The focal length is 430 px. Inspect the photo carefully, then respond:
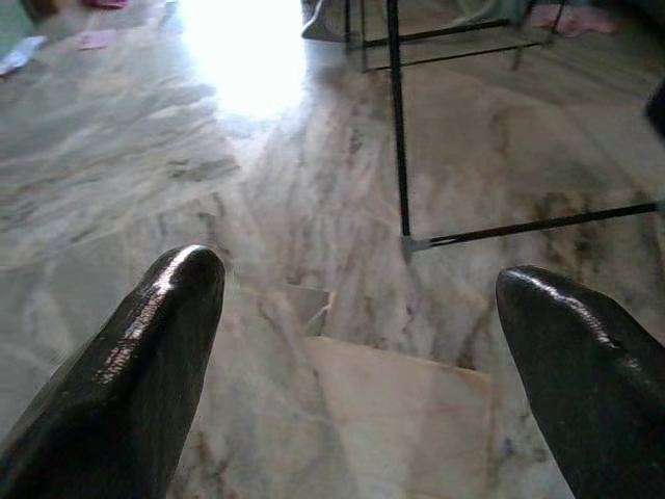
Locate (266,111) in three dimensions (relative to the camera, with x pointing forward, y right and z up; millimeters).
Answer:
(1154, -192, 382)

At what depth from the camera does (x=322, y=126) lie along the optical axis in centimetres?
109.9

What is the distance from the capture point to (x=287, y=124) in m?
1.116

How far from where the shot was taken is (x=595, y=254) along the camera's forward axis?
2.715ft

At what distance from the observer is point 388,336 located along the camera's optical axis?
76.4 centimetres

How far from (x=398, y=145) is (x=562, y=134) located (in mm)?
540

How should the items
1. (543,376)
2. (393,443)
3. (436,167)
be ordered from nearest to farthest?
(543,376) → (393,443) → (436,167)

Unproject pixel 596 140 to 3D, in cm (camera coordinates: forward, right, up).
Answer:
(98.5, 61.7, 25.9)

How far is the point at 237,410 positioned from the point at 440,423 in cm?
33.5

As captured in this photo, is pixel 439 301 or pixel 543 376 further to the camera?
pixel 439 301

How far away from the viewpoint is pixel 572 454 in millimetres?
73

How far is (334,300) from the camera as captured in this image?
81.1cm

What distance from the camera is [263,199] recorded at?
970 mm

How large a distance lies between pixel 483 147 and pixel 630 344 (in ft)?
3.366

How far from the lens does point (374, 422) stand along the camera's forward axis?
680mm

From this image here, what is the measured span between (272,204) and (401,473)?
1.973 feet

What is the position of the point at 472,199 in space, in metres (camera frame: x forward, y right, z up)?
(0.920, 0.299, 0.113)

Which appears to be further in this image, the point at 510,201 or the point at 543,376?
the point at 510,201

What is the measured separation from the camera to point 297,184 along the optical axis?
990 mm

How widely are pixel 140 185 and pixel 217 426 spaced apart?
2.063 feet

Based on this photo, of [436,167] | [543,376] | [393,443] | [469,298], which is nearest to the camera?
[543,376]

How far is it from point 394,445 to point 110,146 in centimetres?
102.5
